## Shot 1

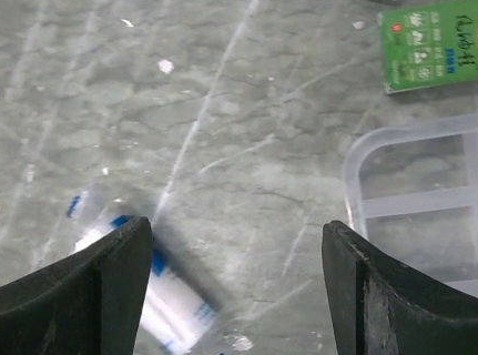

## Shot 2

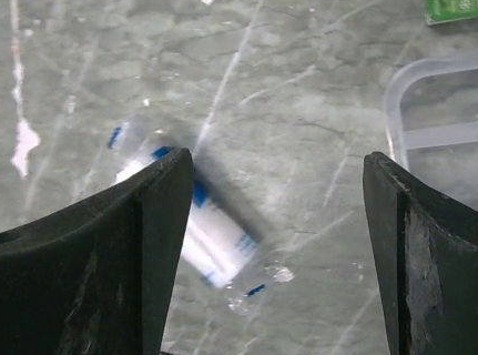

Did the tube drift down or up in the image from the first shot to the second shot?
Up.

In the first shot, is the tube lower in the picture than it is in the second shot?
Yes.

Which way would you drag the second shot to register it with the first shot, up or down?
Down.

